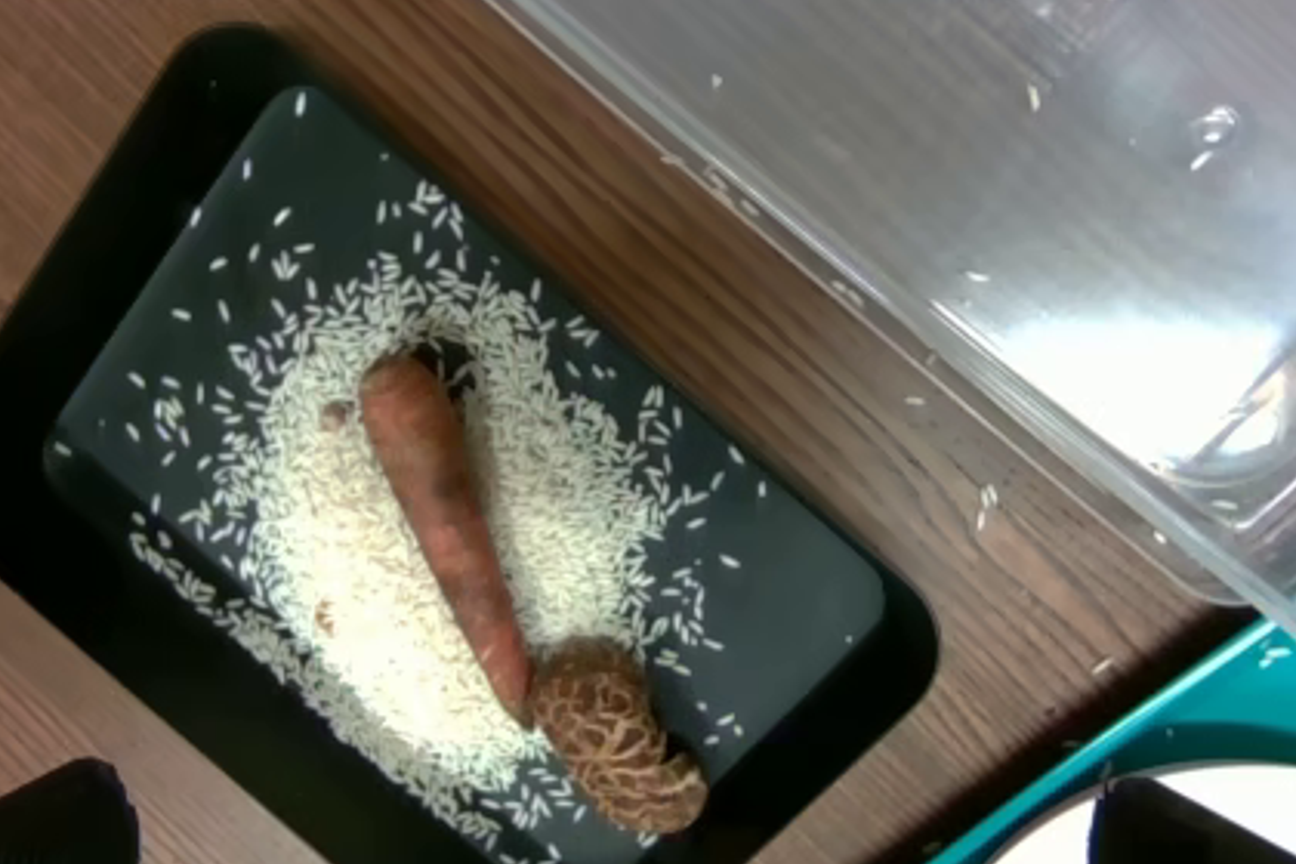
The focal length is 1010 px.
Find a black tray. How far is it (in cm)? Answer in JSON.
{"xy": [38, 504], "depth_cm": 34.5}
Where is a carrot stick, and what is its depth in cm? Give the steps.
Location: (408, 415)
Opposite edges: (385, 363), (526, 692)
Size in the image = √((526 − 385)² + (692 − 363)²) = 358 px
Real size ≈ 11.2 cm
Depth = focal length × real size ÷ size in the image = 1010 × 11.2 ÷ 358 = 31.6 cm
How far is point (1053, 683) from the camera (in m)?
0.309
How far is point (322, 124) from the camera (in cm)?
30.5
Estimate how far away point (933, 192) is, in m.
0.283
